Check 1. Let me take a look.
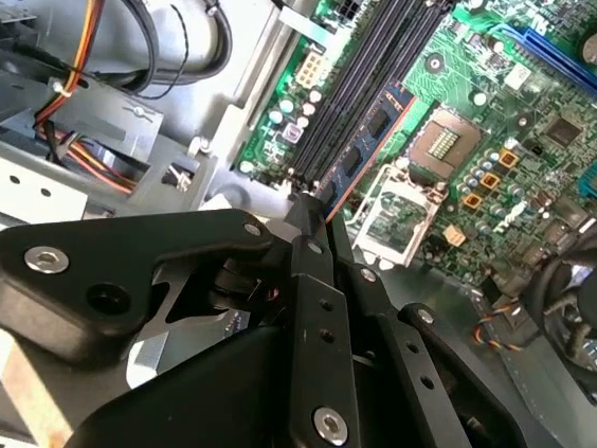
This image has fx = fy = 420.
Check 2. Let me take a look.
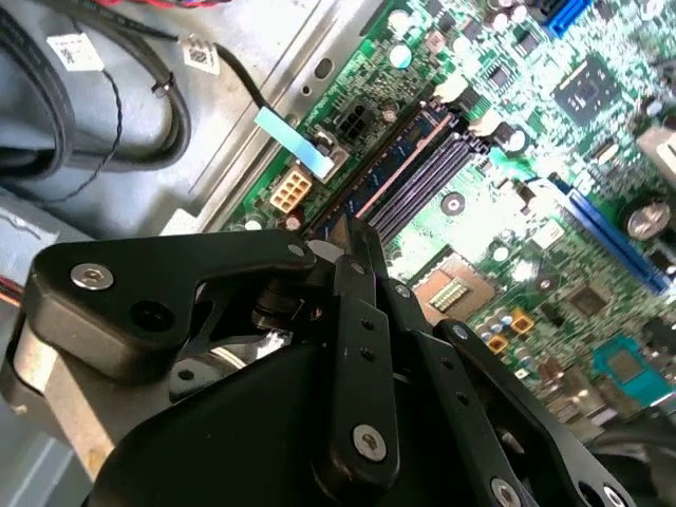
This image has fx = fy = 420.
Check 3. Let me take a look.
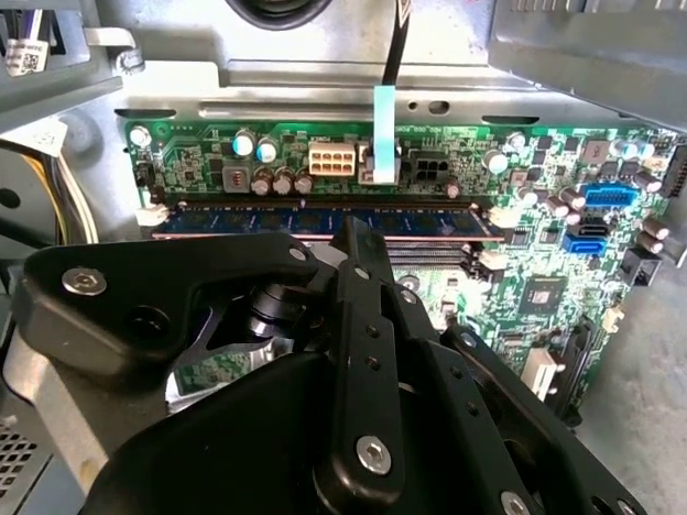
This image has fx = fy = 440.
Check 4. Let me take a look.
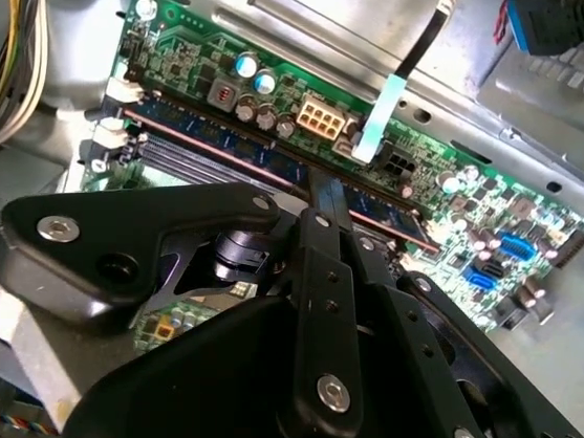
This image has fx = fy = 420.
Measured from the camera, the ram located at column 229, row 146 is 0.16 metres away.
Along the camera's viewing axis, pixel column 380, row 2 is 0.17 metres out.
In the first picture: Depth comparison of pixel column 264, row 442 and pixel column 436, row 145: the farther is pixel column 436, row 145.
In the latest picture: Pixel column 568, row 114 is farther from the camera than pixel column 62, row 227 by 0.06 metres.
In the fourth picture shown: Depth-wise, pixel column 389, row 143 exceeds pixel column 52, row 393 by 0.13 metres.
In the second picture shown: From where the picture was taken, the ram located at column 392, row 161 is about 0.16 metres away.
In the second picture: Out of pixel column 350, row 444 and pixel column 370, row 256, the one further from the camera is pixel column 370, row 256.
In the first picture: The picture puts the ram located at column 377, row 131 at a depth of 0.15 metres.
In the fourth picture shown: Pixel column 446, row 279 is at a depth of 0.23 metres.
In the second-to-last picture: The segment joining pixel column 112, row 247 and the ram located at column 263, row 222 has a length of 0.09 metres.
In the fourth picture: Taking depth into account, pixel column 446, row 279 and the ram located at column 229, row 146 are 0.15 metres apart.
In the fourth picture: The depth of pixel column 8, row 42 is 0.17 metres.
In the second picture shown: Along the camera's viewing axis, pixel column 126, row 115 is 0.19 metres out.
